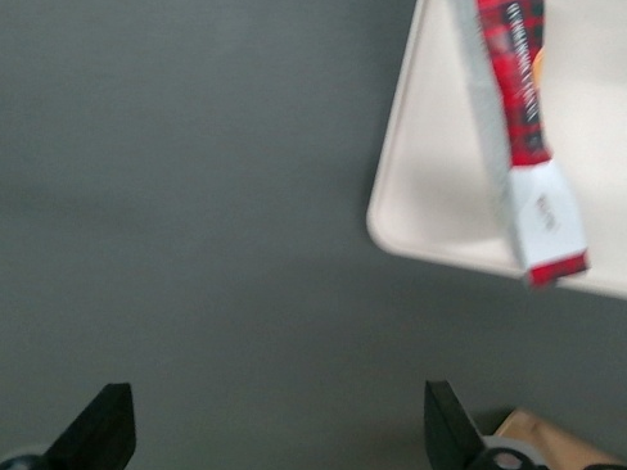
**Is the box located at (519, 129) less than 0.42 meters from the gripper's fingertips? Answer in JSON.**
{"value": true}

